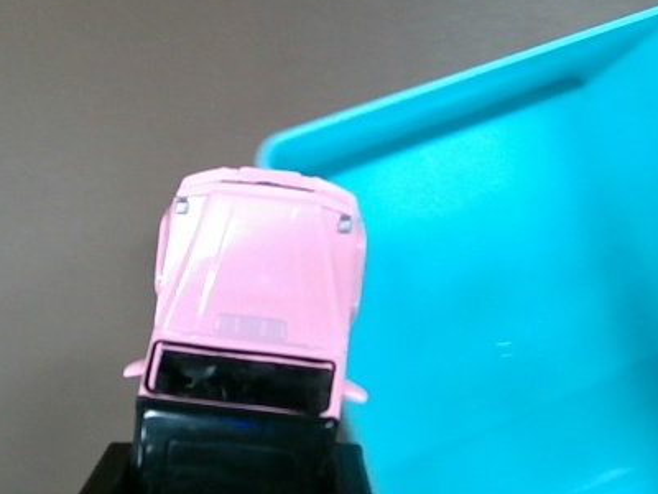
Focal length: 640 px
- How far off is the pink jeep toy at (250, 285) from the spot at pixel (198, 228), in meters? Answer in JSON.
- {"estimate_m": 0.019}
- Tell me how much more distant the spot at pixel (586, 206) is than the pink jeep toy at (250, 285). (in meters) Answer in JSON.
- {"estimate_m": 0.237}
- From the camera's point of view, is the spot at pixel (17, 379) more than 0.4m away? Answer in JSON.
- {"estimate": false}
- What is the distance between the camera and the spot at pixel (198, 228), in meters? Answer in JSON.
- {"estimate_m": 0.152}
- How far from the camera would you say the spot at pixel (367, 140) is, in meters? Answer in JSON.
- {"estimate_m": 0.350}
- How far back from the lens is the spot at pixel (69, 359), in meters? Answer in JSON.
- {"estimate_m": 0.334}
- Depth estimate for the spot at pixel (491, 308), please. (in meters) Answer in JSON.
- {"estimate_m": 0.382}
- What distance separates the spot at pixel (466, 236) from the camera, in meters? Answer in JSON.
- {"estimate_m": 0.379}
